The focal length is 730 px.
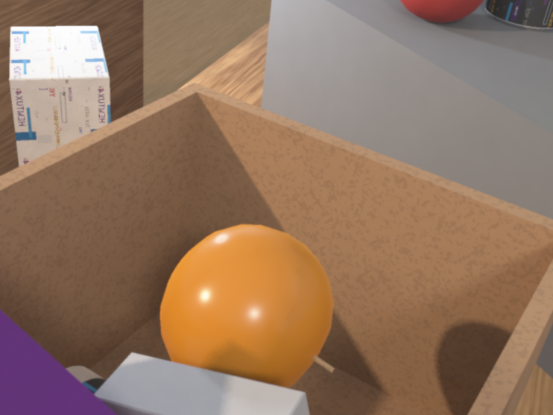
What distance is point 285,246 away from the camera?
318 mm

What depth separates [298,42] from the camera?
72.3cm

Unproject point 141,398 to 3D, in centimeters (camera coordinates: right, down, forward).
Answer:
(-5.2, 7.3, 27.7)

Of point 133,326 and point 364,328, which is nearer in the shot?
point 364,328

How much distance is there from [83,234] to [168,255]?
0.101m

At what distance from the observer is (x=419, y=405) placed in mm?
483

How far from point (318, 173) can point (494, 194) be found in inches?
6.49

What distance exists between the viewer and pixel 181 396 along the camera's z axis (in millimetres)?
275

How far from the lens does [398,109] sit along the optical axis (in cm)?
61.3

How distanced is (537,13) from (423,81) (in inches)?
5.79

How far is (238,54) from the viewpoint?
0.970 meters

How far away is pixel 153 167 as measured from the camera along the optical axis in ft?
1.515

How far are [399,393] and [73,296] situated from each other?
223 mm

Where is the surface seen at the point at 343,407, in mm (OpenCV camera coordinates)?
(44, 132, 482)

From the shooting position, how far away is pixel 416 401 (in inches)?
19.02

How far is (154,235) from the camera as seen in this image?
0.493 metres

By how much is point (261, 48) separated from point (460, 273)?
0.644 meters

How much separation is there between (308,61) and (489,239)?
1.188 feet

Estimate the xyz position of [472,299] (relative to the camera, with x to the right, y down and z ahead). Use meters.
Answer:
(0.114, 0.054, 0.424)
